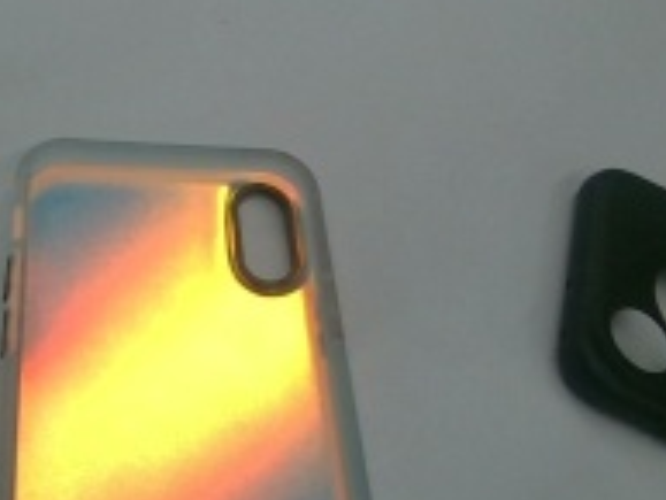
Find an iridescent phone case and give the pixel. <174, 408>
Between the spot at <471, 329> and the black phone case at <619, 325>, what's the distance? 3.9 centimetres
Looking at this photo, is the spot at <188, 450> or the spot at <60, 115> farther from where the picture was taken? the spot at <60, 115>
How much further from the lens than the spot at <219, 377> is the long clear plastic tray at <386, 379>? I can't answer that: there isn't a long clear plastic tray in the photo.
